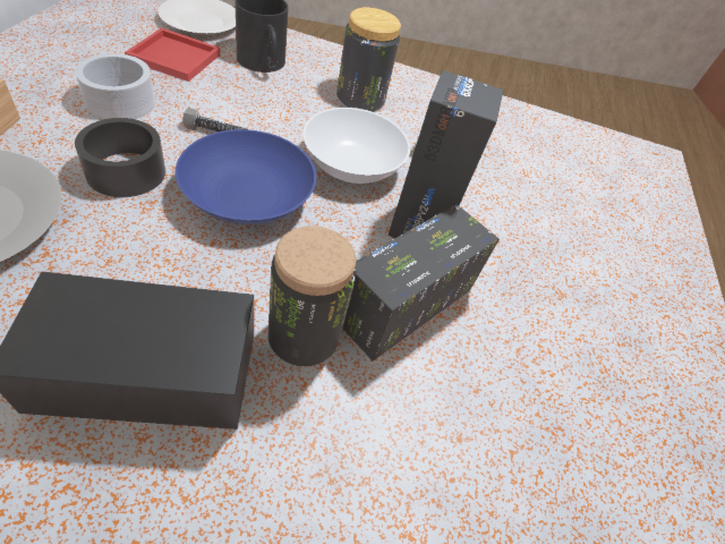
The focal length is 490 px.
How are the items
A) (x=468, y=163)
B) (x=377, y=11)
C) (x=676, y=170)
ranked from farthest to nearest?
(x=676, y=170), (x=377, y=11), (x=468, y=163)

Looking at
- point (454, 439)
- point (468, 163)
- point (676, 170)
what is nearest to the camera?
point (454, 439)

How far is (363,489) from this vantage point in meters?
0.43

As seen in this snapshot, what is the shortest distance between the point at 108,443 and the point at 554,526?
15.63 inches

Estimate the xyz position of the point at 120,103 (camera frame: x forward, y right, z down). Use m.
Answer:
(0.657, -0.328, -0.228)

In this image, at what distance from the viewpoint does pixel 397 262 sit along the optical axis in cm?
47.3

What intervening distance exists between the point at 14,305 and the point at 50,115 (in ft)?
1.04

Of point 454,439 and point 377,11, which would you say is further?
point 377,11

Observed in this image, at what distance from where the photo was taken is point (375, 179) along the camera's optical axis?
0.65 meters

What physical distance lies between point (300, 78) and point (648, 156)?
628 mm

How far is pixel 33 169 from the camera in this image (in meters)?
0.57

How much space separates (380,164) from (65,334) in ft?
1.52

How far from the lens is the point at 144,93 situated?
673 mm

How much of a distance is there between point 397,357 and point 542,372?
0.16m

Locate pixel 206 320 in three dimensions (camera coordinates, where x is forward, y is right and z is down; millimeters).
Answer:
(421, -135, 42)

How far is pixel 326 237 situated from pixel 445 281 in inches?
5.47

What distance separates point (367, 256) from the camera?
471mm

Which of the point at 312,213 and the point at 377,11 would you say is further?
the point at 377,11

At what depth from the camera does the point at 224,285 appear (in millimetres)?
535

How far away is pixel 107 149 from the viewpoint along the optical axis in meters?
0.62

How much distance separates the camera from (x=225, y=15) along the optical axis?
900 mm

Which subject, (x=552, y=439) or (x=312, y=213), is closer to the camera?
(x=552, y=439)

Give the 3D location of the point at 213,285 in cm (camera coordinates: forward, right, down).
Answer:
(53.3, -16.3, 1.4)
